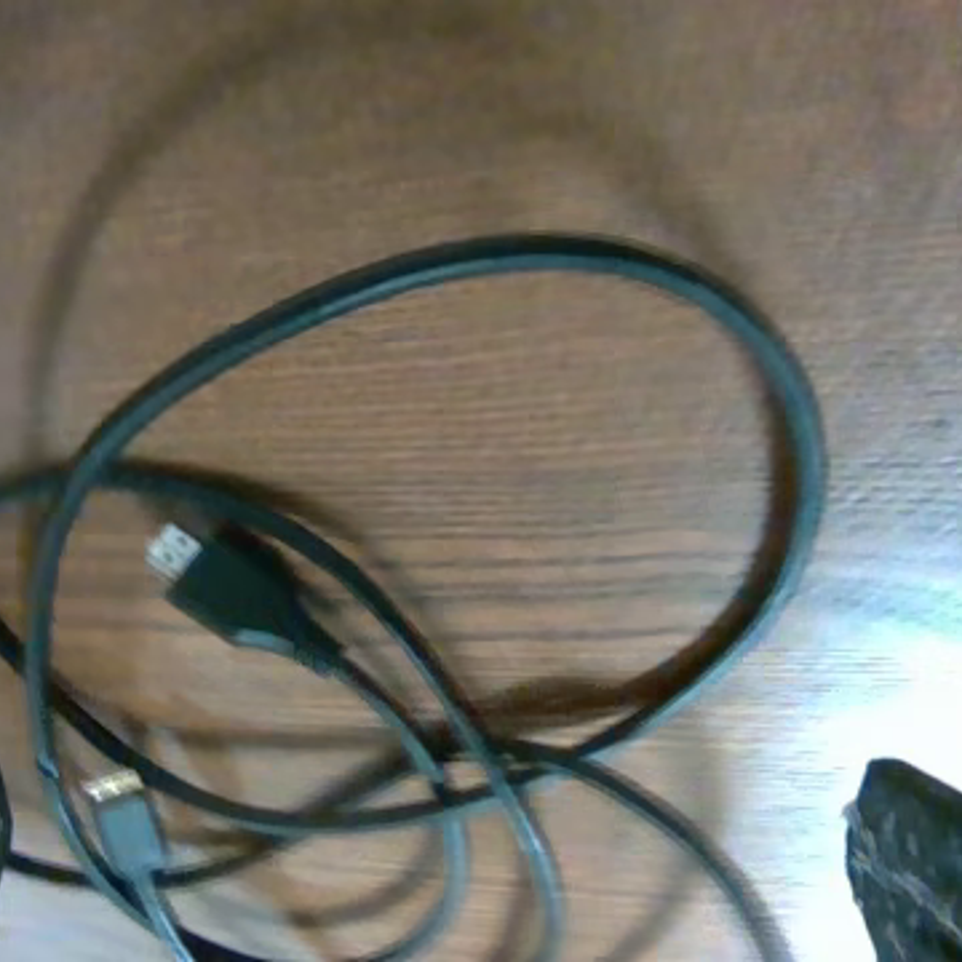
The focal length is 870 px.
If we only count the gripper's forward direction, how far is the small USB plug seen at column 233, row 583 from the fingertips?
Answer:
11.3 centimeters
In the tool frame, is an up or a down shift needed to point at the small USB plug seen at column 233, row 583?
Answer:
down
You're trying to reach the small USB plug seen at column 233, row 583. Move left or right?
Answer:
left
